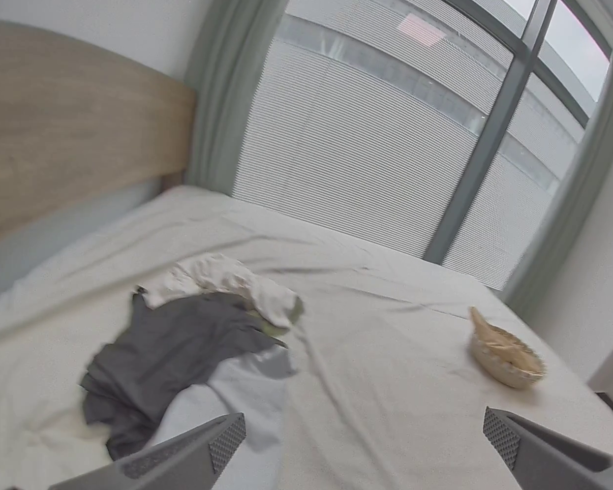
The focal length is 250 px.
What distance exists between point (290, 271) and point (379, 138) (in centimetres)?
102.6

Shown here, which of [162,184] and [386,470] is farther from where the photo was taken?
[162,184]

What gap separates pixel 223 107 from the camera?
118.0cm

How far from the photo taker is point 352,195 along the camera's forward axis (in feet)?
4.913

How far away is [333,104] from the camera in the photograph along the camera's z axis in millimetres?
1327

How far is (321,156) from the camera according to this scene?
1421 mm

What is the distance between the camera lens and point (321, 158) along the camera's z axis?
4.682ft

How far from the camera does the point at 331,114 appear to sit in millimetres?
1347

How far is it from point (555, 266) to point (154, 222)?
2.529 meters

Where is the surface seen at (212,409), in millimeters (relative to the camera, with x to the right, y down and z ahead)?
(-135, 213, 295)

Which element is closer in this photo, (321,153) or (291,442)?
(291,442)

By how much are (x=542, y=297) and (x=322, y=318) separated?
2.107 m

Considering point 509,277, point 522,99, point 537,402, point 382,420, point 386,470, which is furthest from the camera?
point 509,277

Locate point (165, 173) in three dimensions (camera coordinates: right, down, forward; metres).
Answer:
(-0.640, -0.331, 1.110)

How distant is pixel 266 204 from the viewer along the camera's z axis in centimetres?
149.4

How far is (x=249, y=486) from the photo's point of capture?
214 mm

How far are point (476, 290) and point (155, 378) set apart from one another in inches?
61.49

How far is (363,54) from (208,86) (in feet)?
2.660

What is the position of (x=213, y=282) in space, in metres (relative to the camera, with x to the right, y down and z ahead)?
(-0.197, 0.075, 0.532)

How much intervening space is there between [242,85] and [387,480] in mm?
1468

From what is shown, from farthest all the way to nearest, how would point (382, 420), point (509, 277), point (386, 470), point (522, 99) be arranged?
point (509, 277) → point (522, 99) → point (382, 420) → point (386, 470)

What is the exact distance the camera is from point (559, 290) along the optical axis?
1377 mm

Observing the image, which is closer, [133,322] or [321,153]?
[133,322]
